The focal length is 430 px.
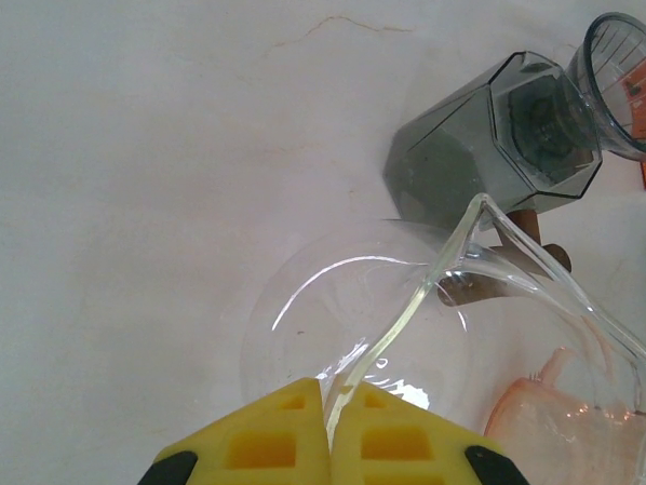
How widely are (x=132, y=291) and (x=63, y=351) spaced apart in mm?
41

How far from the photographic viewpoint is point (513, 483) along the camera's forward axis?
5.4 centimetres

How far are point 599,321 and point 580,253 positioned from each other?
0.191 feet

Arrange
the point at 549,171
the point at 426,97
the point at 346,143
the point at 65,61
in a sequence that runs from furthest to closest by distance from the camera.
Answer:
the point at 549,171
the point at 426,97
the point at 346,143
the point at 65,61

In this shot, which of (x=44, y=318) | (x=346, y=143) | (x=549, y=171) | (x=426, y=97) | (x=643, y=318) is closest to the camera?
(x=44, y=318)

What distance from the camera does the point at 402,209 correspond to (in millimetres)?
280

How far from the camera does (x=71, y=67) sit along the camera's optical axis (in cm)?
22.6

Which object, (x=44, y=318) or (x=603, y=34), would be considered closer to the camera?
(x=44, y=318)

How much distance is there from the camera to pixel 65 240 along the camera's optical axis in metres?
0.209

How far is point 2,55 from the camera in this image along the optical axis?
214 millimetres

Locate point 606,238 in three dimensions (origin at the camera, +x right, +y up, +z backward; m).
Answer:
(0.250, 0.004, -0.370)

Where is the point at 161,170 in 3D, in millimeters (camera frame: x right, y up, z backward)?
(-89, 40, -234)

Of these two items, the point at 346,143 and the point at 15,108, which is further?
the point at 346,143

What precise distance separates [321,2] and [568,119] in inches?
7.69

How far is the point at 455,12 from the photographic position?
35.1 cm

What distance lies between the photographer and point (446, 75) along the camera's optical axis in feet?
1.093

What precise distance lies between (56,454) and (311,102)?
9.34 inches

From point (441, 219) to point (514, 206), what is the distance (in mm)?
52

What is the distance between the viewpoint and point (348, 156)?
11.13 inches

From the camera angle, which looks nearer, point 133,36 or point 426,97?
point 133,36

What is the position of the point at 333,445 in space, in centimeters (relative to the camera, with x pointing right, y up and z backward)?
(0.2, -3.1, -6.4)

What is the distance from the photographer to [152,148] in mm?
234

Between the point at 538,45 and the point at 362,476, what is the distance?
43.8 cm
